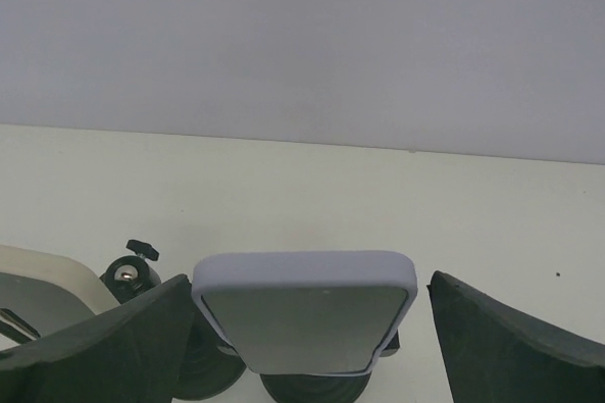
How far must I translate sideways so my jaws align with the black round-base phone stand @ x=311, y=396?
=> 3mm to the left
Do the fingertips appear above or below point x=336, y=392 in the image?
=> above
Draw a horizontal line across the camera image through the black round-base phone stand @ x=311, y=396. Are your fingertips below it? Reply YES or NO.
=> NO
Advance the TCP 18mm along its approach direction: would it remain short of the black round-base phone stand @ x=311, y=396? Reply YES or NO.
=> YES
